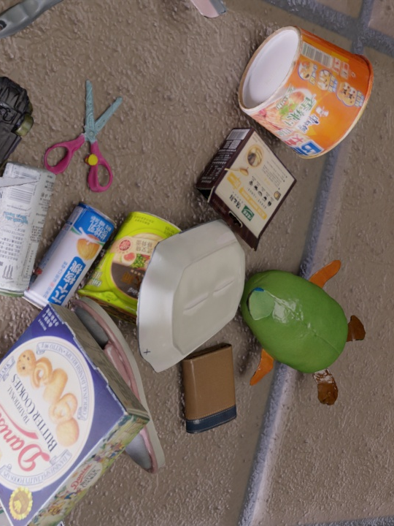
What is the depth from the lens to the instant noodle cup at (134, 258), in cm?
82.5
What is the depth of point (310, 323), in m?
0.941
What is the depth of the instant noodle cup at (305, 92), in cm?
86.9
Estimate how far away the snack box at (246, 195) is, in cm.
90.6
